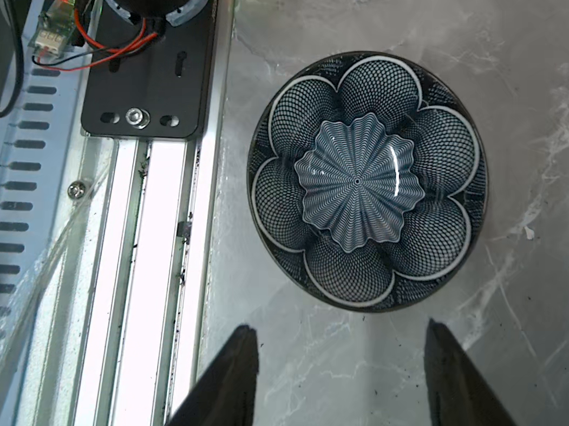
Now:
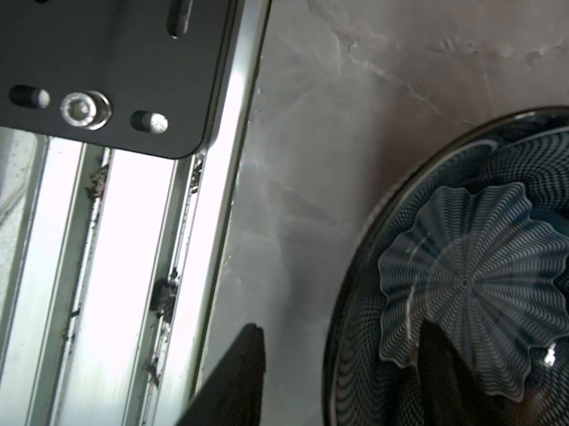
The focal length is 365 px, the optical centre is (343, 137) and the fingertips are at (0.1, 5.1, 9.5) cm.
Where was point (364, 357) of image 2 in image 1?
[295, 220]
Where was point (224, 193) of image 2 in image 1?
[214, 159]
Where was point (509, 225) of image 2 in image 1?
[376, 141]
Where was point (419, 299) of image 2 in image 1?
[330, 193]
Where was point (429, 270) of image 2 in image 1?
[333, 175]
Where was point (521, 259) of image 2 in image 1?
[389, 162]
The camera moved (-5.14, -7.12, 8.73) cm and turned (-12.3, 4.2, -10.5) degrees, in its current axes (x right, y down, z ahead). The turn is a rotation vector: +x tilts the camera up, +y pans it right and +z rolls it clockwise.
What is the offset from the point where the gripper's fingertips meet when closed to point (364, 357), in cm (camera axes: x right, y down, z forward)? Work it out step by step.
Same point in image 1: (295, 220)
Lens distortion: small
With the camera's turn undone = (295, 220) rotated by (12.3, -4.2, 10.5) degrees = (262, 129)
Shift in y = 129 − 357 = -228 px
Pixels from centre = 129 − 137 = -8 px
Depth = (focal length × move down − pixels from centre × move ahead) / shift = (365 × (-7.12) − (-8) × 8.73) / (-228) = (-2598.8 − (-69.84)) / (-228) = -2528.96 / (-228) = 11.1 cm
Right of the camera ≈ 0.7 cm
Down from the camera ≈ 6.3 cm
From the fingertips = (right, down, depth) − fingertips = (0.7, 6.3, 11.1) − (0.1, 5.1, 9.5) = (0.6, 1.2, 1.6) cm
Is that point where the fingertips would close? maybe
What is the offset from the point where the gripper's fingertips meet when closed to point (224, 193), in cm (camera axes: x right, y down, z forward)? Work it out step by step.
Same point in image 1: (214, 159)
Lens distortion: small
With the camera's turn undone = (214, 159) rotated by (12.3, -4.2, 10.5) degrees = (186, 52)
Shift in y = 52 − 193 = -141 px
Pixels from centre = 52 − 137 = -85 px
Depth = (focal length × move down − pixels from centre × move ahead) / shift = (365 × (-7.12) − (-85) × 8.73) / (-141) = (-2598.8 − (-742.05)) / (-141) = -1856.75 / (-141) = 13.2 cm
Right of the camera = (x − centre x) × depth / focal length = (224 − 343) × 13.2 / 365 = -4.3 cm
Down from the camera = (y − centre y) × depth / focal length = (193 − 137) × 13.2 / 365 = 2.0 cm
From the fingertips = (right, down, depth) − fingertips = (-4.3, 2.0, 13.2) − (0.1, 5.1, 9.5) = (-4.4, -3.1, 3.7) cm
Is that point where the fingertips would close? no
